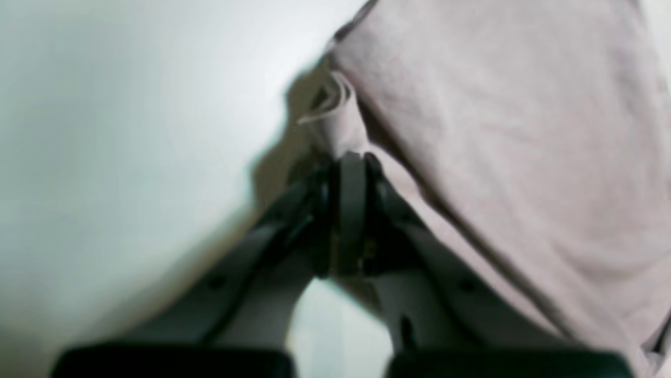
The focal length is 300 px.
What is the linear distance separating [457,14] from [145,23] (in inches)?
6.14

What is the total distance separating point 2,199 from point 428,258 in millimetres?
141

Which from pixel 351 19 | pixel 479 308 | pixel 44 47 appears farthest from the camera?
pixel 351 19

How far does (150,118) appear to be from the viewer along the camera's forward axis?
11.8 centimetres

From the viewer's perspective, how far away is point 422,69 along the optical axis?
154 mm

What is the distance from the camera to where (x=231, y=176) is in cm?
13.0

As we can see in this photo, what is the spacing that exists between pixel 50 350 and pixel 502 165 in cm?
23.2

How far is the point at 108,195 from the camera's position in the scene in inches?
4.48

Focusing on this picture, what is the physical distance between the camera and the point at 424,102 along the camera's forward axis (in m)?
0.153

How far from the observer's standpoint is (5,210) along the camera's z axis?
0.337 feet

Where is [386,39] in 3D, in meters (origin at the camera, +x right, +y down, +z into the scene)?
(0.025, -0.073, 0.146)

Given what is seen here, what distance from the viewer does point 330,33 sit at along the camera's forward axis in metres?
0.143

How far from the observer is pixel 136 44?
0.378 feet

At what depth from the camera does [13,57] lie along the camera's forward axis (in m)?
0.102

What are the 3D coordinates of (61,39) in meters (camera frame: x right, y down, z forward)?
(-0.098, -0.053, 0.107)

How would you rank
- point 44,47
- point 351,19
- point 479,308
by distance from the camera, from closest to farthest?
point 479,308 → point 44,47 → point 351,19

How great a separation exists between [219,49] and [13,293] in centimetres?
11.7

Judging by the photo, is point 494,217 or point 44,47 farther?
point 494,217

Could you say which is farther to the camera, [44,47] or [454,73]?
[454,73]

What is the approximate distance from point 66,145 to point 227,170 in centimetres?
5.6

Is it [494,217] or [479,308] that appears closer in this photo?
[479,308]

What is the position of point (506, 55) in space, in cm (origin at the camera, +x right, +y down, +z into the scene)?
(10.7, -8.4, 18.4)

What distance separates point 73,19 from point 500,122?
0.212 meters
